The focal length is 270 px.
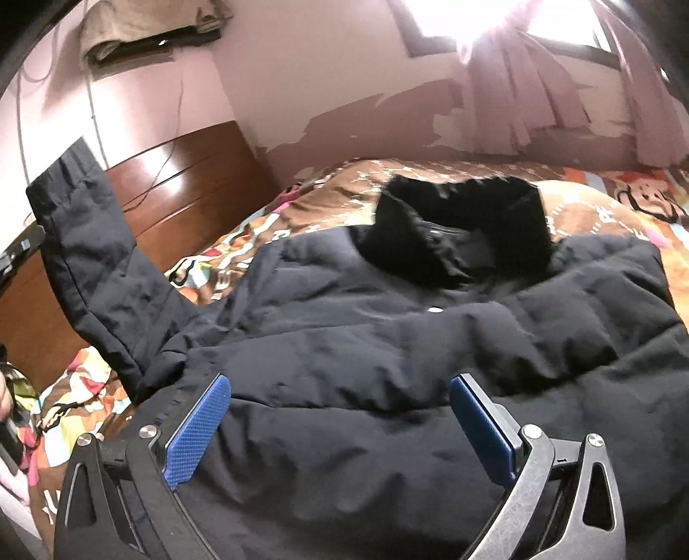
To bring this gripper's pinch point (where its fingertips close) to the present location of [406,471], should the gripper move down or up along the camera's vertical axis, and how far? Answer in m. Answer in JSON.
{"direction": "down", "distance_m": 0.056}

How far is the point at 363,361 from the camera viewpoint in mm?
187

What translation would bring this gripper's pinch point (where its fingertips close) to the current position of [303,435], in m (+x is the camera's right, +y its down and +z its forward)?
(-0.024, 0.048, 0.021)

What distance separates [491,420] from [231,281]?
1.620 feet

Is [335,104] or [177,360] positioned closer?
[177,360]

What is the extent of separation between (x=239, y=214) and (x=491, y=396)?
1146mm

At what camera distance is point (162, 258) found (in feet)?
2.530

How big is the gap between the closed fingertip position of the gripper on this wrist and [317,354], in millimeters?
76

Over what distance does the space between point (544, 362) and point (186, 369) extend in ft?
1.014

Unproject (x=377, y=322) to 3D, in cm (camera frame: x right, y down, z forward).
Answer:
(3.3, 2.0, 23.4)

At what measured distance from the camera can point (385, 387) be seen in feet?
0.549

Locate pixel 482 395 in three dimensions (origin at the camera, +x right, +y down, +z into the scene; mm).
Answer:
(53, 36, 84)

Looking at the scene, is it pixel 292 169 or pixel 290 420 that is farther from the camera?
pixel 292 169

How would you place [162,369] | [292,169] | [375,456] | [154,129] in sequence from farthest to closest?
1. [292,169]
2. [154,129]
3. [162,369]
4. [375,456]

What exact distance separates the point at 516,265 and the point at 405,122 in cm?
86.2

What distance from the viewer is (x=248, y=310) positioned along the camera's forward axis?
27.4 cm

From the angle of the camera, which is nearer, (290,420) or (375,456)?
(375,456)

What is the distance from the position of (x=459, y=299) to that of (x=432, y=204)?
127 mm

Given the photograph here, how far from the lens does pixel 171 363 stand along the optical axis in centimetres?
23.6

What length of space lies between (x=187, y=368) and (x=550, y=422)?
31.2cm

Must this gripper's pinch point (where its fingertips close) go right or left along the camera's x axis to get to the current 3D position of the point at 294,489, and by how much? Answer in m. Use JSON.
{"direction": "left", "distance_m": 0.028}

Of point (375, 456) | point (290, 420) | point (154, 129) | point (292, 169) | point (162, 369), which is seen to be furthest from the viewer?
point (292, 169)

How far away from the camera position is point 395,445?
0.447 feet

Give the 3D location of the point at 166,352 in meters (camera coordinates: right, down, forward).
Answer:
(-0.195, 0.058, 0.245)

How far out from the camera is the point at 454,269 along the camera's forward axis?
0.274 metres

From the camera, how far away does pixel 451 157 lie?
0.826 m

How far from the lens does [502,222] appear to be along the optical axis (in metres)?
0.247
